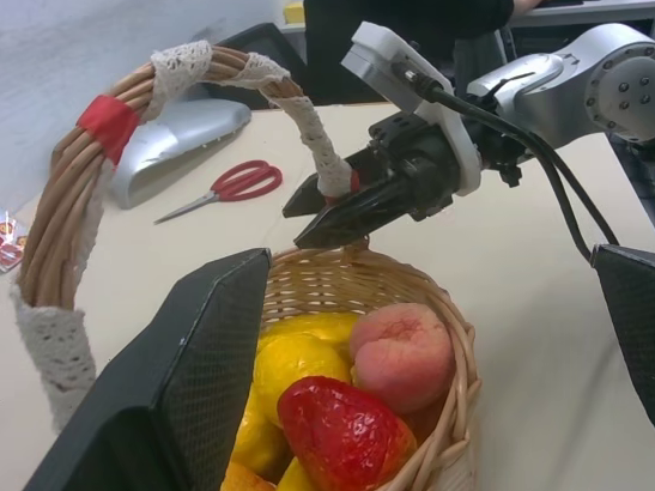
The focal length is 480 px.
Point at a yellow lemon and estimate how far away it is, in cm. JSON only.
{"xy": [289, 358], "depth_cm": 28.1}
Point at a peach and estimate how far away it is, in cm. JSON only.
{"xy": [400, 349], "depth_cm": 24.6}
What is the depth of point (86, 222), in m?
0.135
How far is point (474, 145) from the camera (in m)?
0.268
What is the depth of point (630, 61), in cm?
25.8
